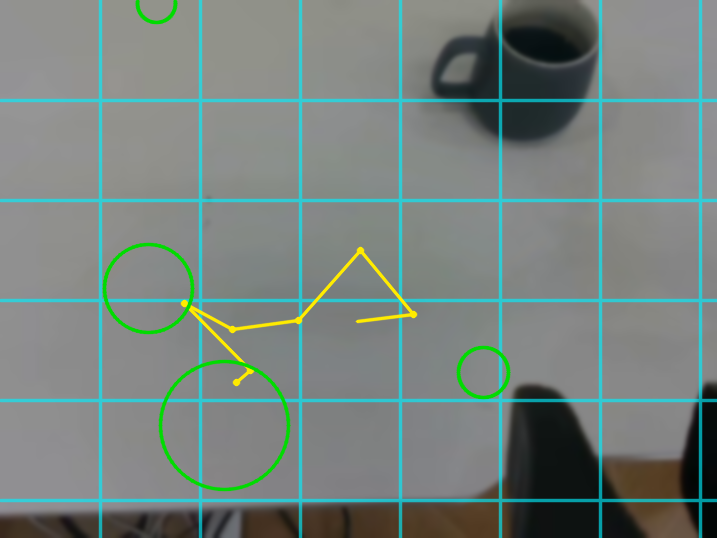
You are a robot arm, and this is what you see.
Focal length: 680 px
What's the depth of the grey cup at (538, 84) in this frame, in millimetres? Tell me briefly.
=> 530 millimetres from the camera.
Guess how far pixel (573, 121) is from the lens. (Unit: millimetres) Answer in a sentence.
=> Its depth is about 605 millimetres.
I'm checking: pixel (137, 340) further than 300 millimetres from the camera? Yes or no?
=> yes
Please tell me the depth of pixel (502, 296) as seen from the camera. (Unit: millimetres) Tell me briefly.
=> 531 millimetres or so.
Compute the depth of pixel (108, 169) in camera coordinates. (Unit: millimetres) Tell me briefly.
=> About 573 millimetres from the camera.
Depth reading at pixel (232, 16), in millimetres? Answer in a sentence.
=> The camera is 650 millimetres from pixel (232, 16).
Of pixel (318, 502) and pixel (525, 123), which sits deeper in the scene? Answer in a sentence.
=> Pixel (525, 123) lies farther out.
